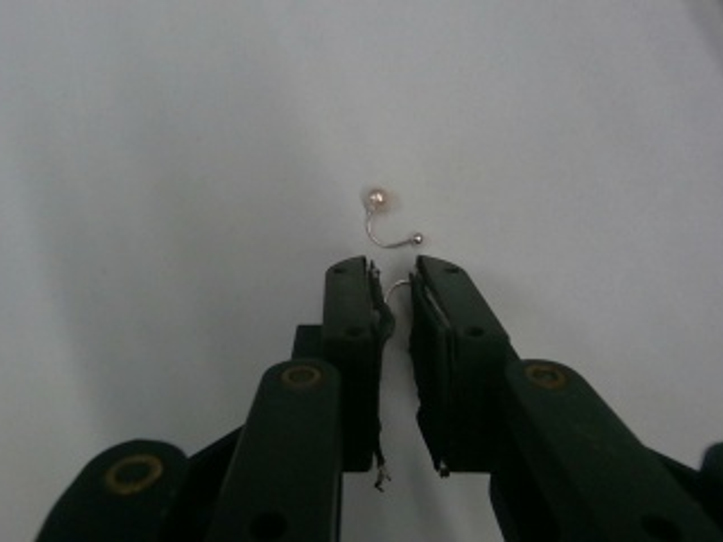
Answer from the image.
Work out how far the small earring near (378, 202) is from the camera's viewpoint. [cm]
11.8 centimetres or so.
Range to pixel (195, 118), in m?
Looks like 0.124 metres.
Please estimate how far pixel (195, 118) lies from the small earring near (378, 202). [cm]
Straight line: 5.2 centimetres.
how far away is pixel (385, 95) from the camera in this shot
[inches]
Approximately 4.8 inches.
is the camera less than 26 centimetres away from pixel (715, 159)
yes
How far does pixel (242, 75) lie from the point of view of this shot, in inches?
Around 4.9 inches.
